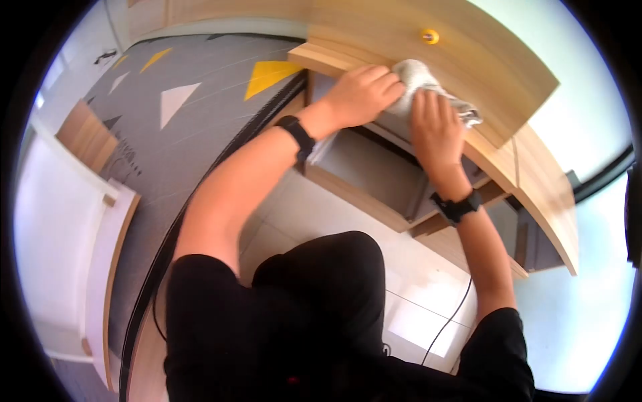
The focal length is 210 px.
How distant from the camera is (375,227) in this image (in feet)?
2.306

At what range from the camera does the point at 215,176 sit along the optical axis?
0.204 m

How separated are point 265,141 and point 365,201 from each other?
47.6 centimetres

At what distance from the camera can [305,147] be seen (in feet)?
0.816

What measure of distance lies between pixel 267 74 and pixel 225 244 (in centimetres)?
33.5

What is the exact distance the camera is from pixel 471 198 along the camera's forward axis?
9.28 inches

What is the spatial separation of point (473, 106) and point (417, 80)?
9.5cm

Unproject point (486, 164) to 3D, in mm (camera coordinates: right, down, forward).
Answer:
(249, -81, 245)

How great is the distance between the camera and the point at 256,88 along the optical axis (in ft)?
1.020

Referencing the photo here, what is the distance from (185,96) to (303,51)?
26.6 centimetres

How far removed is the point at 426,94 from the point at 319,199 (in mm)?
499

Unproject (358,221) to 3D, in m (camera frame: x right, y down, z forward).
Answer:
(0.103, 0.018, 0.689)

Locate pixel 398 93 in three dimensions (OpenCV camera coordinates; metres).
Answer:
(0.094, -0.163, 0.229)

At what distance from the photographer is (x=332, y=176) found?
0.661 m

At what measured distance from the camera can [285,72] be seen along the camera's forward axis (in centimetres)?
32.5

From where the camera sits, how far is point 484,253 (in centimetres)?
22.5

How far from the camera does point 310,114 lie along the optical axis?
0.819ft
